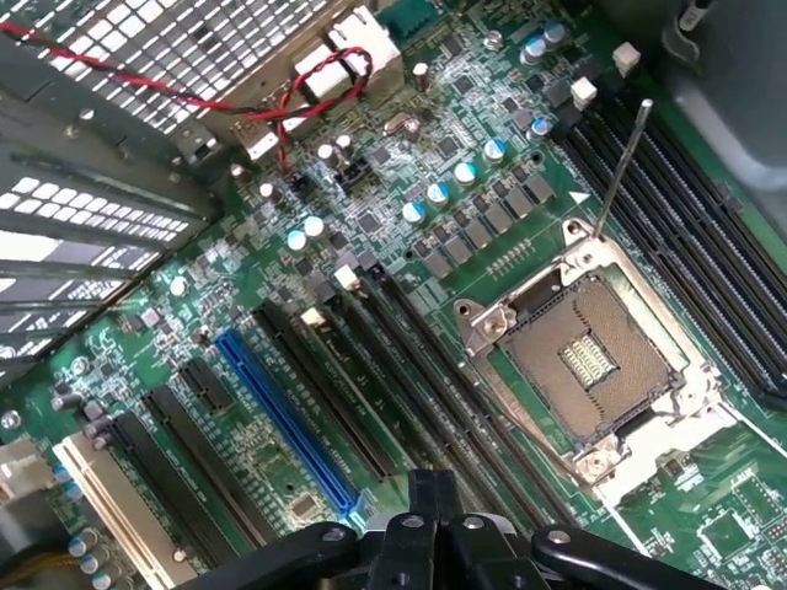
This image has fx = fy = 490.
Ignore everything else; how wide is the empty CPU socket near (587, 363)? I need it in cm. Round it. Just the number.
5
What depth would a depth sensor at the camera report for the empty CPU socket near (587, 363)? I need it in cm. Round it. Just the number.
20
